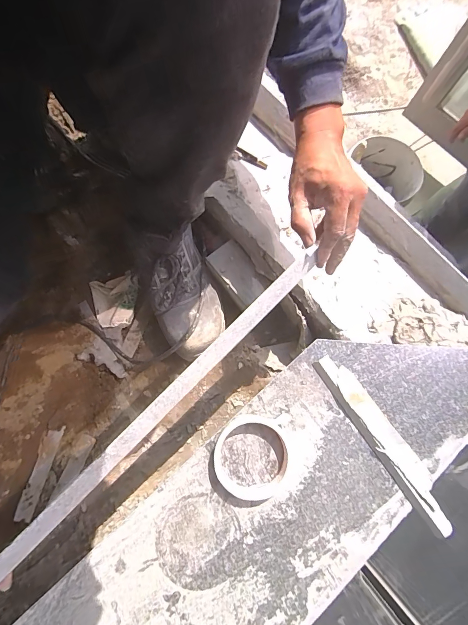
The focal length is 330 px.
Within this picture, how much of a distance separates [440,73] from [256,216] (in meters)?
1.439

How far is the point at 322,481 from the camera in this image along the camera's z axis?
387 mm

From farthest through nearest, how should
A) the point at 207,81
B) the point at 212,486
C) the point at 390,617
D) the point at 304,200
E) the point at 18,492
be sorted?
the point at 390,617 > the point at 18,492 > the point at 212,486 > the point at 304,200 > the point at 207,81

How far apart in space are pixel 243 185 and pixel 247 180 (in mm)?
12

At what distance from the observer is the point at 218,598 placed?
0.356 metres

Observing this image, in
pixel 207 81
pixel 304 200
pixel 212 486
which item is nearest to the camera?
pixel 207 81

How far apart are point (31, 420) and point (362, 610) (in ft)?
2.238

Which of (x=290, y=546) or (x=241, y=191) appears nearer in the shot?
(x=290, y=546)

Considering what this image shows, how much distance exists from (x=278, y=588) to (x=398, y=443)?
0.209 m

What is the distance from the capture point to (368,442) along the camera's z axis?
1.300 feet

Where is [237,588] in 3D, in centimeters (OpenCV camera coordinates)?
(0.3, 29.9, 35.9)

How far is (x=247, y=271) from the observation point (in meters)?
0.516

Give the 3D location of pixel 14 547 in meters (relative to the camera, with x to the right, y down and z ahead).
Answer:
(-0.201, 0.215, 0.302)

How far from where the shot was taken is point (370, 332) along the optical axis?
0.467 metres

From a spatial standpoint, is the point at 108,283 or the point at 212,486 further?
the point at 108,283

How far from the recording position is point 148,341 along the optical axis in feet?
1.867

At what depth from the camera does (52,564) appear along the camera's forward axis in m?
0.445

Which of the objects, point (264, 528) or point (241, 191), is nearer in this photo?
point (264, 528)

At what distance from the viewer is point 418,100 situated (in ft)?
4.963

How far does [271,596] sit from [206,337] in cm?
31.5

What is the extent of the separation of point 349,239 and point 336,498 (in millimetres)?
296

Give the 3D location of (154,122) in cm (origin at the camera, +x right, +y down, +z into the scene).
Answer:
(-5.7, -13.6, 23.6)

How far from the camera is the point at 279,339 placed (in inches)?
22.15
